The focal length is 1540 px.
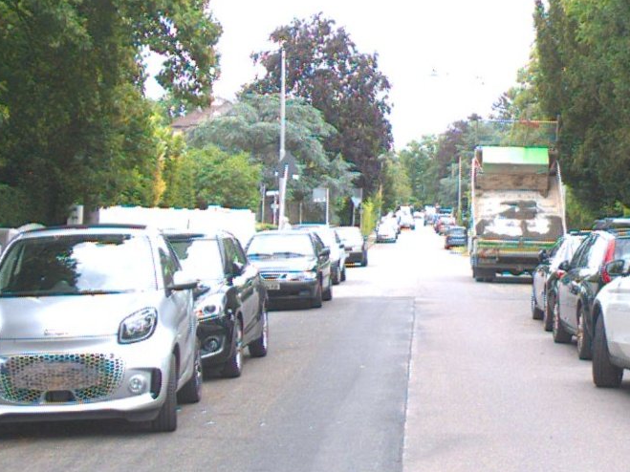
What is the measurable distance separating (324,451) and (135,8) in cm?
963

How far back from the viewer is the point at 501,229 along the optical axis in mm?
41644

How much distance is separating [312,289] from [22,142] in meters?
6.52

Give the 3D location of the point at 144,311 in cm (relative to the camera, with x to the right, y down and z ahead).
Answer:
(-129, 55, 1196)

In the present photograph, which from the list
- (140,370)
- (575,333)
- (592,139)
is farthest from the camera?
(592,139)

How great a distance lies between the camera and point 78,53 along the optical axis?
2195 centimetres

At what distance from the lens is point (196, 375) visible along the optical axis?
44.5 feet

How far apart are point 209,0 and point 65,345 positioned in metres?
8.75

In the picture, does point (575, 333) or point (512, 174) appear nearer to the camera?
point (575, 333)

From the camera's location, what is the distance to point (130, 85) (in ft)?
81.1

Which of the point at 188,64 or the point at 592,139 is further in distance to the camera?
the point at 592,139

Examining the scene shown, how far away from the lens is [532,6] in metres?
43.4

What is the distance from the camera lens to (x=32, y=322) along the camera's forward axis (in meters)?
11.8

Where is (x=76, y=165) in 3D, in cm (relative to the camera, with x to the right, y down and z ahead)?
(-389, -110, 2577)

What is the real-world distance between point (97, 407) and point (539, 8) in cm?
3370

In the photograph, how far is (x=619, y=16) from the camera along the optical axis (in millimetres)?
30075

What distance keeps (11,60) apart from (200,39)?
6.13 m

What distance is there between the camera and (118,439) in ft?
38.7

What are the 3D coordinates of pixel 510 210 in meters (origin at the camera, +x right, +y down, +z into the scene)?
(5.40, -0.66, 42.32)

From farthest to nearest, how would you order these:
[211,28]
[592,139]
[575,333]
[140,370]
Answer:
1. [592,139]
2. [575,333]
3. [211,28]
4. [140,370]

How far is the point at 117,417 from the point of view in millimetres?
11742

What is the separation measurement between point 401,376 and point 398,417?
3166 mm
